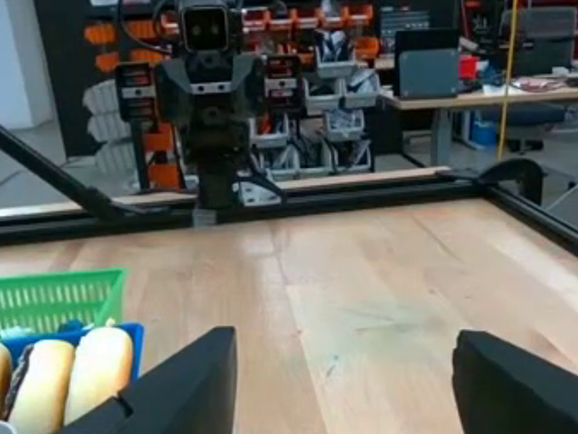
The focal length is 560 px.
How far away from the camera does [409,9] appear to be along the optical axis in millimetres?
4717

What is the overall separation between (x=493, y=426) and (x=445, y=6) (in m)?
5.154

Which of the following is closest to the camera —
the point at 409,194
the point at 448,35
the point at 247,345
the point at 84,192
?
the point at 247,345

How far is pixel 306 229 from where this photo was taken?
27.29 inches

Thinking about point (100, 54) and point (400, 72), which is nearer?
point (400, 72)

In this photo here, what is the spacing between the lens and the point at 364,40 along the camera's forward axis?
228.9 centimetres

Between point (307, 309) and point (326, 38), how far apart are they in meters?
1.902

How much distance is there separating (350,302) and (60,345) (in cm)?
26.5

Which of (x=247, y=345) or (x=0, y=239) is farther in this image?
(x=0, y=239)

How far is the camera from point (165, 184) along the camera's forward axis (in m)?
2.821

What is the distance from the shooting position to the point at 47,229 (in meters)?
0.712

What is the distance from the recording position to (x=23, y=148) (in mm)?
682

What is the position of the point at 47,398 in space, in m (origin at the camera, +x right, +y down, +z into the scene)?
(-0.128, 0.096, 0.287)

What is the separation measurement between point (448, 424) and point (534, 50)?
321.6cm

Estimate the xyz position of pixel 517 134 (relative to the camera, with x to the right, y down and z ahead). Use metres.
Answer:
(1.511, -0.540, 3.708)

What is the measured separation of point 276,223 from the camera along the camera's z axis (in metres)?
0.722

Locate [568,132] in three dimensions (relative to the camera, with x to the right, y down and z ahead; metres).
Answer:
(2.302, -0.686, 4.599)

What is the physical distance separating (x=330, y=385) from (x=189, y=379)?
1.070ft

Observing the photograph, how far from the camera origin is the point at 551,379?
0.078 meters

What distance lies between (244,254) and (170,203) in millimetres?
189

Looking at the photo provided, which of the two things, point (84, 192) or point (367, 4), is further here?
point (367, 4)

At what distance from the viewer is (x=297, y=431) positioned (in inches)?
13.46

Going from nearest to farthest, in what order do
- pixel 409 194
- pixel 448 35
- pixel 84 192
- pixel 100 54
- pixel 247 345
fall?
1. pixel 247 345
2. pixel 84 192
3. pixel 409 194
4. pixel 448 35
5. pixel 100 54
